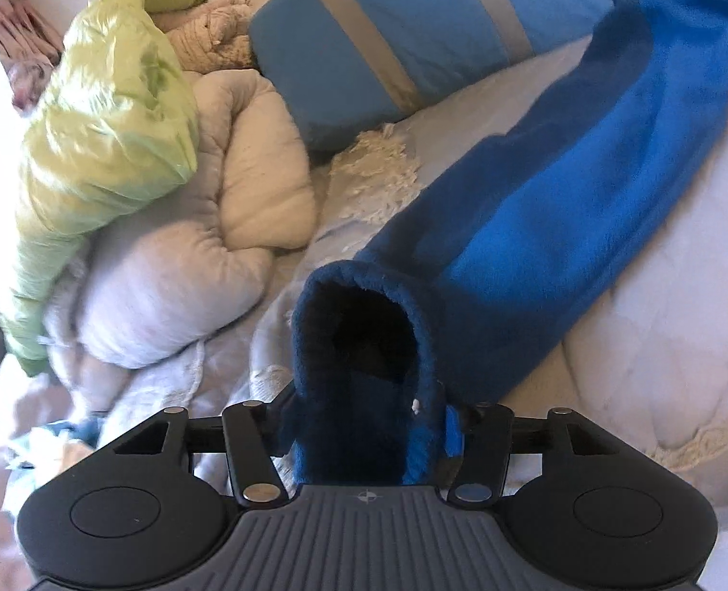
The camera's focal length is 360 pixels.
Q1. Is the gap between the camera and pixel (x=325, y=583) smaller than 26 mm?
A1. Nope

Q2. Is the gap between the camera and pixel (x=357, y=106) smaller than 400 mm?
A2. Nope

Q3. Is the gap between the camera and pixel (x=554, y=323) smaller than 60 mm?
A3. Nope

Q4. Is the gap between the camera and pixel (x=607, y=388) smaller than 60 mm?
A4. Nope

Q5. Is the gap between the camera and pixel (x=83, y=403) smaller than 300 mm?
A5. Nope

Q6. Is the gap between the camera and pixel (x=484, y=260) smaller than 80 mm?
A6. Nope

